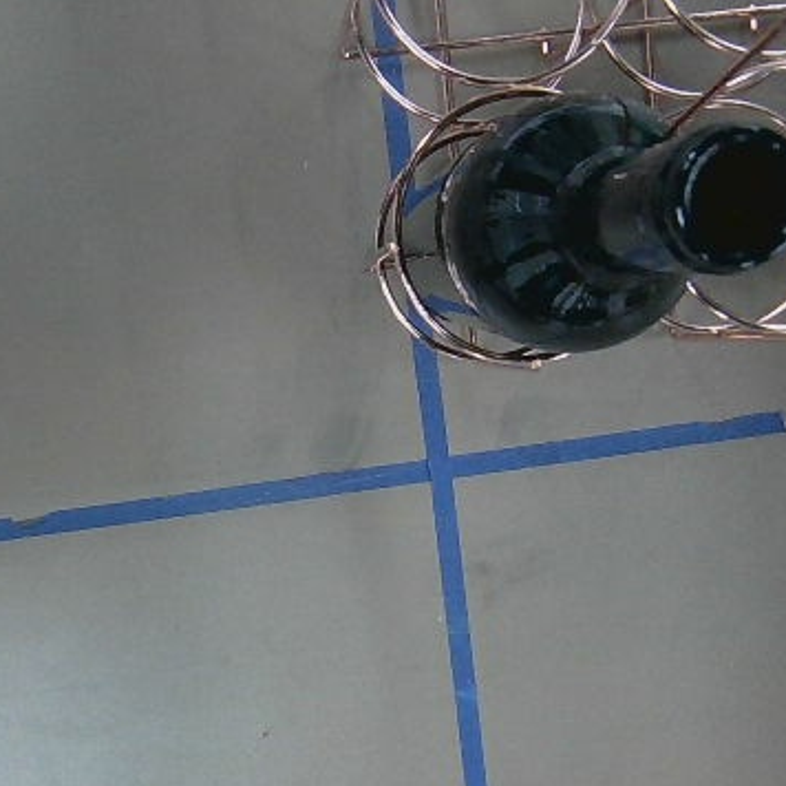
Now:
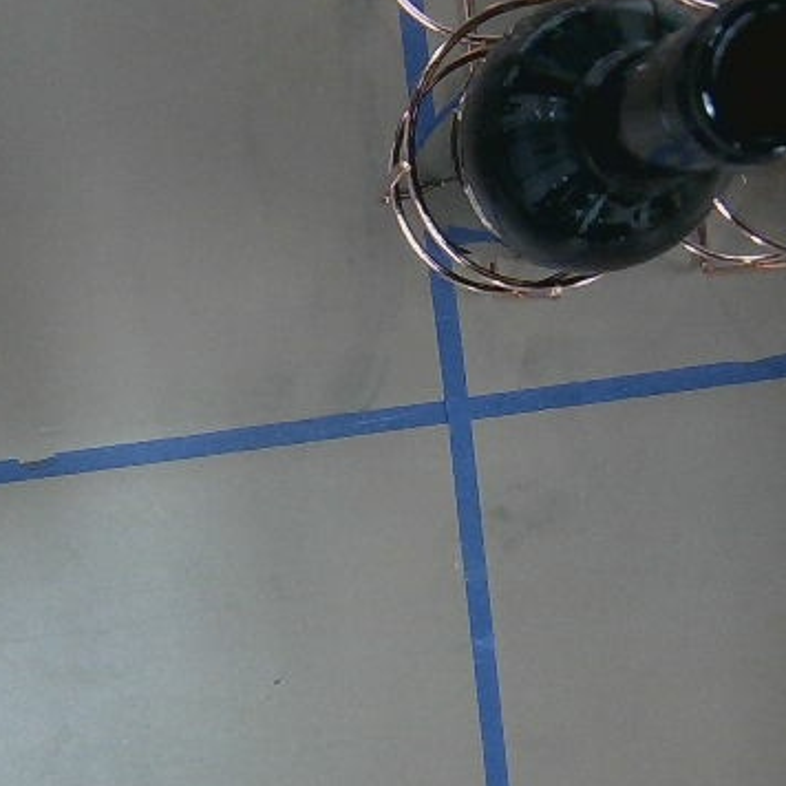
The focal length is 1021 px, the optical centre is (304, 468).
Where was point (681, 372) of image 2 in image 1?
[652, 432]
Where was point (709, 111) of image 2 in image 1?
[681, 222]
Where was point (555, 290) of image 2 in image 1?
[534, 363]
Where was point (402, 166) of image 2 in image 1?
[390, 246]
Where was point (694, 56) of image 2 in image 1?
[669, 177]
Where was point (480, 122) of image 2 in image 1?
[465, 210]
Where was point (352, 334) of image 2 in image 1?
[337, 396]
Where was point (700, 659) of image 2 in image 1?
[675, 707]
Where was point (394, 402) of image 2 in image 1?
[378, 462]
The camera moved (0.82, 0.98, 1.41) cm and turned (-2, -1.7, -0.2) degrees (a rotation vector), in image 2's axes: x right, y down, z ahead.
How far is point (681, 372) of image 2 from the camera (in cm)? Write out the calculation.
In image 1: (652, 432)
Lens distortion: small
With the camera's turn undone = (652, 432) rotated by (2, 1.7, 0.2) degrees = (687, 397)
Disparity in y = 397 - 372 = 25 px
Pixels from centre = 397 - 468 = -71 px
Depth = (focal length × move down - pixels from centre × move ahead) / disparity = (1021 × 0.98 - (-71) × 1.41) / 25 = (1000.58 - (-100.11)) / 25 = 1100.69 / 25 = 44.0 cm
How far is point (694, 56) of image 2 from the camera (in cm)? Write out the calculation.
In image 1: (669, 177)
Lens distortion: small
With the camera's turn undone = (669, 177) rotated by (2, 1.7, 0.2) degrees = (709, 136)
Disparity in y = 136 - 56 = 80 px
Pixels from centre = 136 - 468 = -332 px
Depth = (focal length × move down - pixels from centre × move ahead) / disparity = (1021 × 0.98 - (-332) × 1.41) / 80 = (1000.58 - (-468.12)) / 80 = 1468.7 / 80 = 18.4 cm
